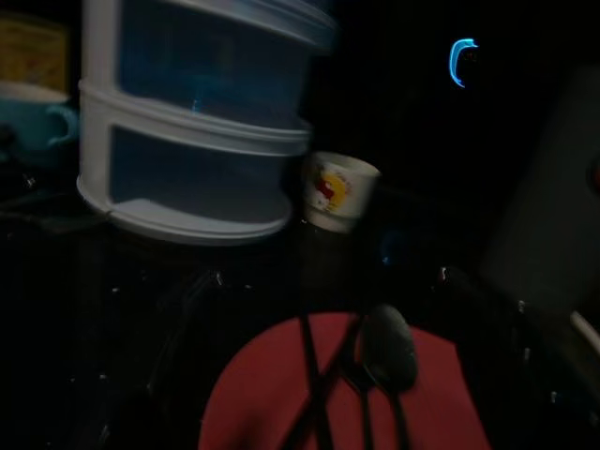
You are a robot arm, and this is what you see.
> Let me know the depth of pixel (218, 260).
338mm.
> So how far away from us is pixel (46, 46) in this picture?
487mm.
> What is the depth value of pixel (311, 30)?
306mm.
